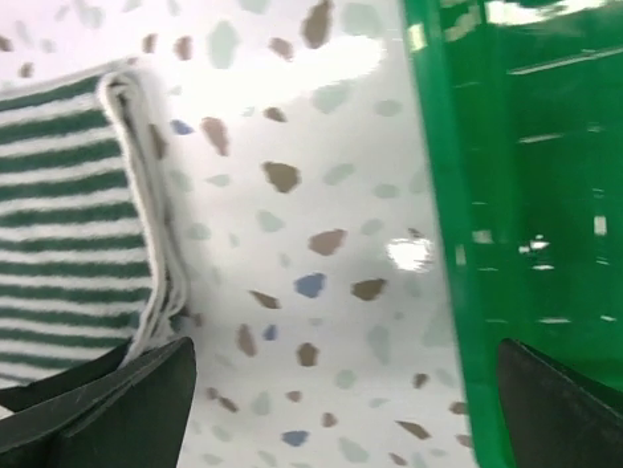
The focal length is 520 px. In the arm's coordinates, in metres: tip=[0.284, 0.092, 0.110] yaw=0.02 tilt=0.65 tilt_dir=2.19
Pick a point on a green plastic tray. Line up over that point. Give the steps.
Green plastic tray: pixel (591, 94)
Spot straight below the gripper: (435, 256)
Gap right in the image ≈ 0.055 m
Gap up in the image ≈ 0.070 m
Image right, in the arm's axes = (cos(yaw), sin(yaw)) = (cos(0.02), sin(0.02)) = (1.000, 0.020)
Image up, in the arm's axes = (-sin(yaw), cos(yaw)) = (-0.020, 1.000)
Move = gap right · image right + gap up · image up = 0.055 · (1.000, 0.020) + 0.070 · (-0.020, 1.000) = (0.054, 0.071) m
Target = tip + move = (0.284, 0.092) + (0.054, 0.071) = (0.338, 0.163) m
Distance to move = √(0.054² + 0.071²) = 0.089 m
Lined up before moving (within 0.02 m)? 0.089 ≥ 0.02, so no
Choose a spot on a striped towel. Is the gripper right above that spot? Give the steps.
Striped towel: pixel (49, 268)
Spot straight below the gripper: (435, 256)
Gap right in the image ≈ -0.239 m
Gap up in the image ≈ -0.031 m
Image right, in the arm's axes = (cos(yaw), sin(yaw)) = (cos(0.02), sin(0.02)) = (1.000, 0.020)
Image up, in the arm's axes = (-sin(yaw), cos(yaw)) = (-0.020, 1.000)
Move = gap right · image right + gap up · image up = -0.239 · (1.000, 0.020) + (-0.031) · (-0.020, 1.000) = (-0.238, -0.036) m
Target = tip + move = (0.284, 0.092) + (-0.238, -0.036) = (0.046, 0.056) m
Distance to move = √((-0.238)² + (-0.036)²) = 0.241 m
Lined up (within 0.02 m)? 0.241 ≥ 0.02, so no
